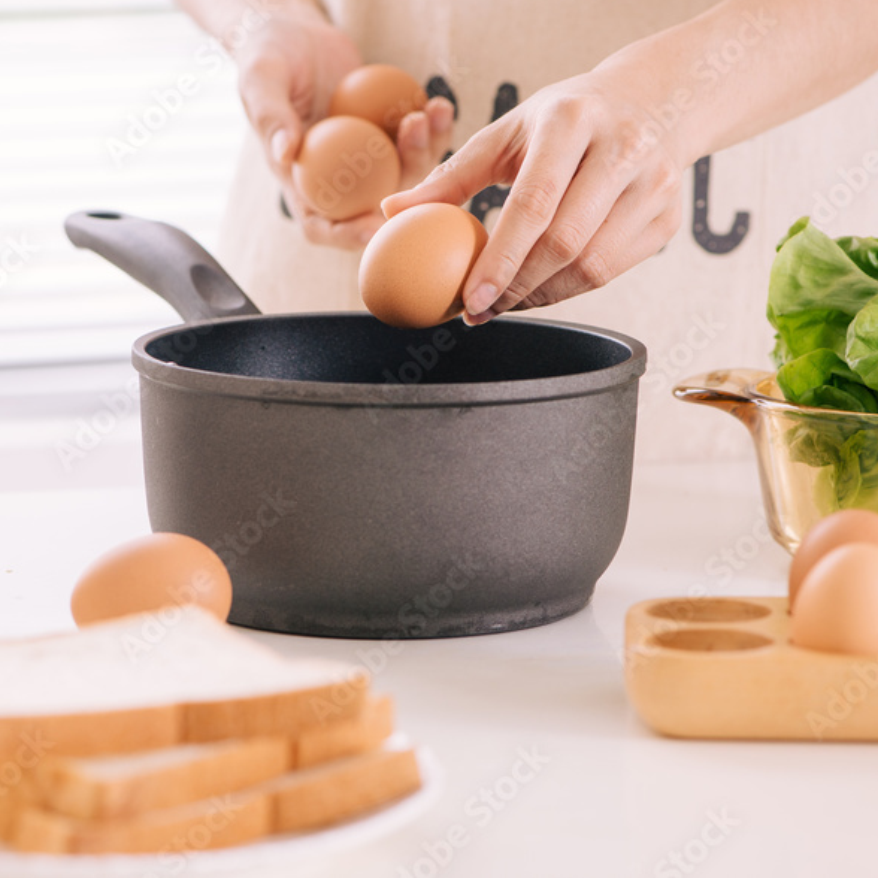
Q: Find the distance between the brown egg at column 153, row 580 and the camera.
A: 34.5in
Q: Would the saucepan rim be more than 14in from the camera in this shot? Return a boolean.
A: true
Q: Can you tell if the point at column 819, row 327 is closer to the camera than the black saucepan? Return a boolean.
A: false
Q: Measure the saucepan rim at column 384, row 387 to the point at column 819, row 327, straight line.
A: 10.0in
